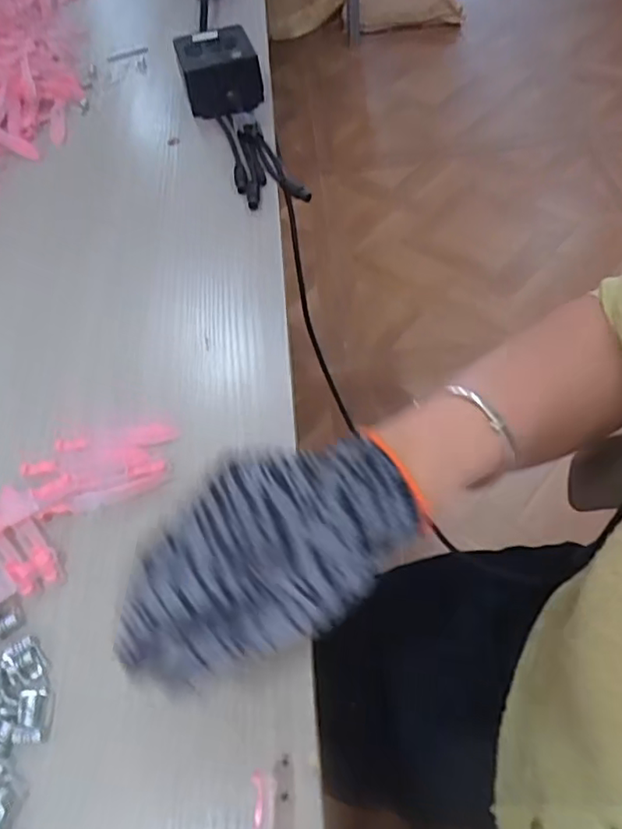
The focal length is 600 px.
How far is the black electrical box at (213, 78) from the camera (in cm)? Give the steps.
Endpoints: (211, 30), (229, 114)
Physical size ≈ 8.5 cm
Apparent size = √((229 − 211)² + (114 − 30)²) = 86 px
Depth = focal length × physical size ÷ apparent size = 600 × 8.5 ÷ 86 = 59.3 cm
